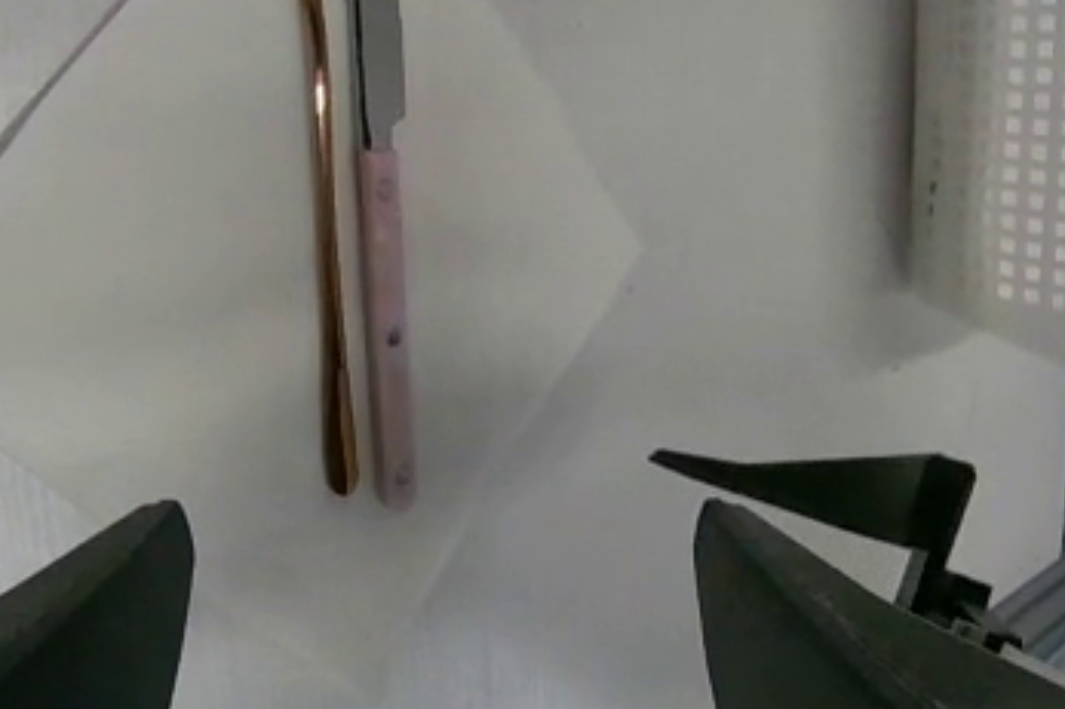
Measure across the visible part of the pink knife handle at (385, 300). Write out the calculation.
Real size ~ 11.6 cm
Opposite edges: (377, 150), (397, 509)
Size in pixels = sqrt((397 - 377)**2 + (509 - 150)**2) = 360 px
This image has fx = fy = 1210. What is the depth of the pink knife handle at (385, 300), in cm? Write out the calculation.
Distance from the camera = focal length * real size / size in pixels = 1210 * 11.6 / 360 = 39.0 cm
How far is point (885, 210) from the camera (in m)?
0.566
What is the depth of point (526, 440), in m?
0.436
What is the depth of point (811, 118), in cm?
51.3
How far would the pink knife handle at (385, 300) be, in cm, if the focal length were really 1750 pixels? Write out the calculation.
Distance from the camera = focal length * real size / size in pixels = 1750 * 11.6 / 360 = 56.4 cm
